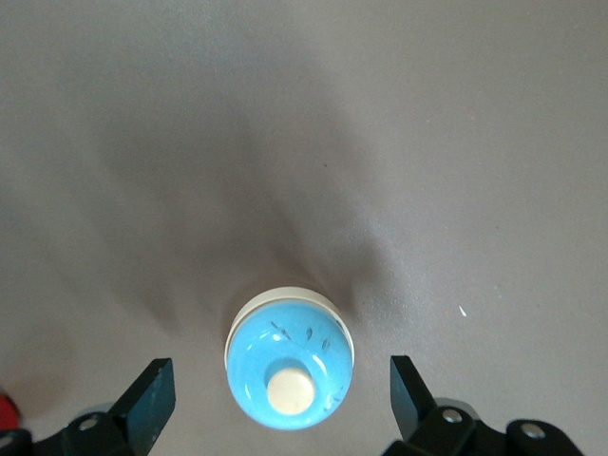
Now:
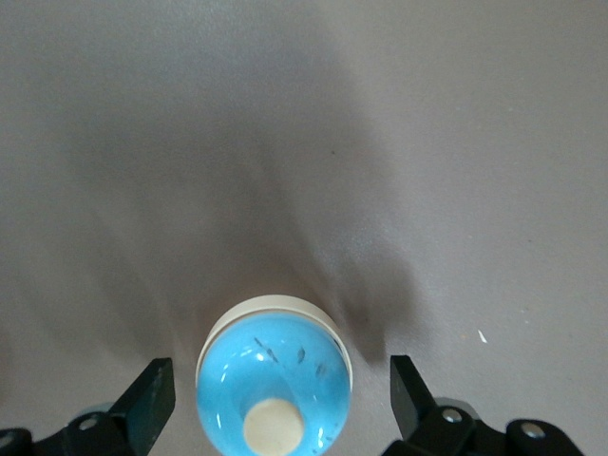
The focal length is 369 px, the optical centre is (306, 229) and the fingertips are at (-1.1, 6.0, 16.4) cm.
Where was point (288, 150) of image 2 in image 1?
[286, 164]
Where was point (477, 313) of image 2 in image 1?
[457, 292]
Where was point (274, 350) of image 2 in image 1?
[288, 331]
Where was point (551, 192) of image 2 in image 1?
[512, 185]
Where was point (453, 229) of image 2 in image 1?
[431, 222]
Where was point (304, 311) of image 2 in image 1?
[309, 298]
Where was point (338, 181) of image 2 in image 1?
[331, 188]
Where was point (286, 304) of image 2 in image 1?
[295, 294]
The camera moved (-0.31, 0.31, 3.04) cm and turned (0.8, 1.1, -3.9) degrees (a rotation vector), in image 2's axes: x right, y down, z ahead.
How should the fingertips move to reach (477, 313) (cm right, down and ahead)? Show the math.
Same point in image 1: (457, 292)
Lens distortion: small
With the camera's turn undone = (457, 292) rotated by (-0.8, -1.1, 3.9) degrees = (444, 307)
Parallax in x = 444 − 477 = -33 px
Pixels from centre = 444 − 306 = 138 px
Depth = (focal length × move right − pixels from centre × move ahead) / parallax = (369 × (-0.31) − 138 × 3.04) / (-33) = (-114.39 − 419.52) / (-33) = -533.91 / (-33) = 16.2 cm
Right of the camera = (x − centre x) × depth / focal length = (477 − 306) × 16.2 / 369 = 7.5 cm
Down from the camera = (y − centre y) × depth / focal length = (313 − 229) × 16.2 / 369 = 3.7 cm
From the fingertips = (right, down, depth) − fingertips = (7.5, 3.7, 16.2) − (-1.1, 6.0, 16.4) = (8.6, -2.3, -0.2) cm
Would closing now pinch that exact spot? no
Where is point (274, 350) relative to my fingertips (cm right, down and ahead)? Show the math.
Same point in image 1: (288, 331)
Lens distortion: small, but the point shifts too little to triangulate reliably
Estimated depth ≈ 12.7 cm
Right of the camera = (x − centre x) × depth / focal length = (274 − 306) × 12.7 / 369 = -1.1 cm
Down from the camera = (y − centre y) × depth / focal length = (350 − 229) × 12.7 / 369 = 4.2 cm
From the fingertips = (right, down, depth) − fingertips = (-1.1, 4.2, 12.7) − (-1.1, 6.0, 16.4) = (0.0, -1.8, -3.7) cm
Would closing now pinch that exact spot? no
